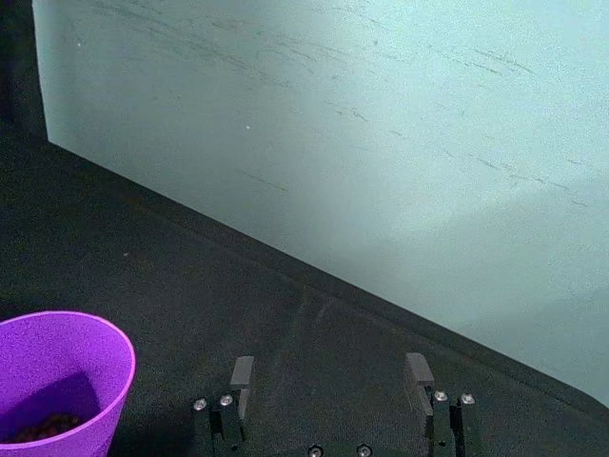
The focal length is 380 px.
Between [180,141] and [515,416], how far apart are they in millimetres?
720

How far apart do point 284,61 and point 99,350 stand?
0.592 m

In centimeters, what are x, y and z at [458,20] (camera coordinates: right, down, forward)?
(22.8, -30.9, 55.0)

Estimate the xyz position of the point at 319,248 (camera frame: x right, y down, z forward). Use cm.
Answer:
(3.1, 4.1, 76.5)

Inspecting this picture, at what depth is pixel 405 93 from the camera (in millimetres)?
608

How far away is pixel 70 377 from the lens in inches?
7.58

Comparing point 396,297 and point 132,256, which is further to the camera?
point 396,297

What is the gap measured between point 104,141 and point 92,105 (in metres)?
0.079

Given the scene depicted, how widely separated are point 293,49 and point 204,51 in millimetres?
176

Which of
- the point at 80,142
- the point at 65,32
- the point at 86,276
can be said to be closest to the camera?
the point at 86,276

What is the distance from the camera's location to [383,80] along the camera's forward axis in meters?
0.612

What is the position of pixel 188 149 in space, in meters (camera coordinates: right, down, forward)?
(-0.239, -0.164, 0.778)

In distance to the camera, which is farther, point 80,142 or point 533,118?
point 80,142

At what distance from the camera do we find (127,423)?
0.239 m

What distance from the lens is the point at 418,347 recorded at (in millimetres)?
365

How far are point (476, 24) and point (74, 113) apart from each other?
0.828 metres

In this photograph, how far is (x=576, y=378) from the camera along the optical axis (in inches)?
27.23

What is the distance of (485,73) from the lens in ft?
1.847

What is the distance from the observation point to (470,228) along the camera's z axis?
0.653 m

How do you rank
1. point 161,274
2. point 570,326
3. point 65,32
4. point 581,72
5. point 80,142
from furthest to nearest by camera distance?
point 80,142 > point 65,32 > point 570,326 > point 581,72 > point 161,274

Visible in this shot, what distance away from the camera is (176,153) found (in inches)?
31.12

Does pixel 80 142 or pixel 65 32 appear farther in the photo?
pixel 80 142

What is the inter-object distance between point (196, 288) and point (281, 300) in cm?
8.1
